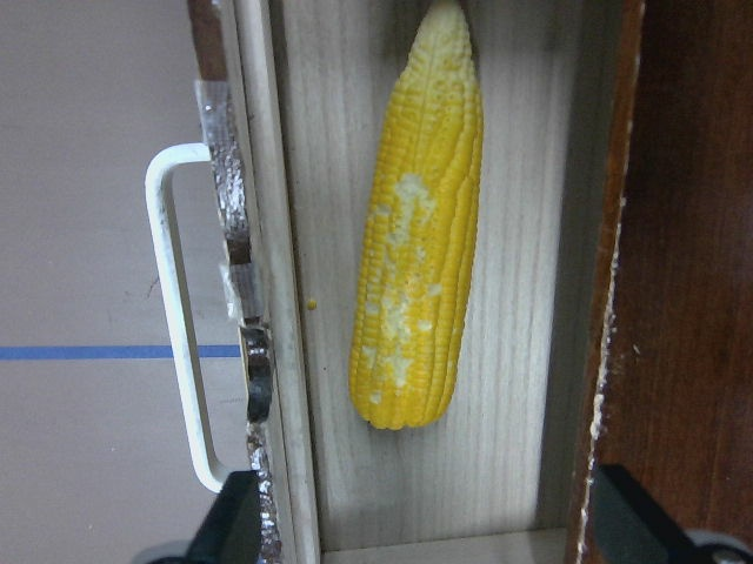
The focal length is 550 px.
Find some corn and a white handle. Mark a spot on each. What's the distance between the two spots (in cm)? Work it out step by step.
Corn: pixel (419, 240), depth ~ 22.2 cm
White handle: pixel (210, 470), depth ~ 26.0 cm
Difference in the image plane ~ 14.4 cm
Depth difference = 26.0 - 22.2 = 3.8 cm
Total distance = sqrt(difference in the image plane**2 + depth difference**2) = sqrt(14.4**2 + 3.8**2) = 14.9 cm
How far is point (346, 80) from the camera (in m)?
0.25
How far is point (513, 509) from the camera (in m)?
0.32
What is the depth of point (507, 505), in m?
0.32
